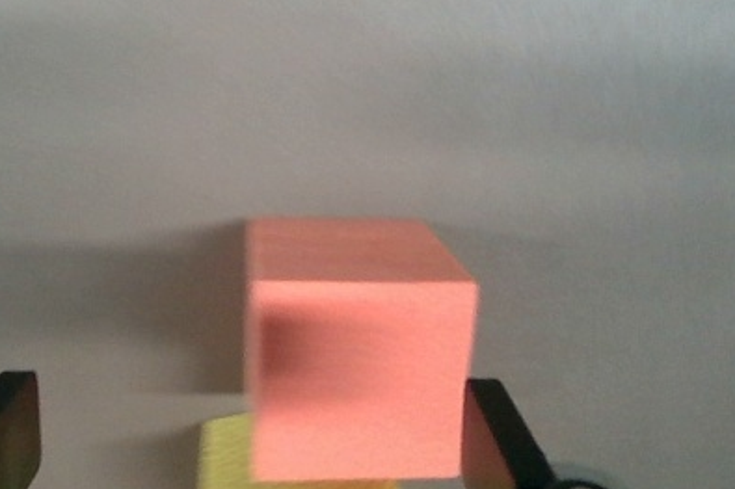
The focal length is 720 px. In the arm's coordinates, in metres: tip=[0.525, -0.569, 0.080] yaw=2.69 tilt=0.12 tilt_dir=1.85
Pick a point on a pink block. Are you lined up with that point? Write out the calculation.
Pink block: at (360, 303)
Where the gripper would land: (250, 363)
Gap right in the image ~ 0.029 m
Gap up in the image ~ 0.015 m
Image right, in the arm's axes = (cos(yaw), sin(yaw)) = (cos(2.69), sin(2.69)) = (-0.900, 0.436)
Image up, in the arm's axes = (-sin(yaw), cos(yaw)) = (-0.436, -0.900)
Move = gap right * image right + gap up * image up = 0.029 * (-0.900, 0.436) + 0.015 * (-0.436, -0.900) = (-0.033, -0.001) m
New position = tip + move = (0.525, -0.569) + (-0.033, -0.001) = (0.492, -0.570) m
Length of the move = sqrt((-0.033)**2 + (-0.001)**2) = 0.033 m
Lined up (within 0.02 m)? 0.033 >= 0.02, so no
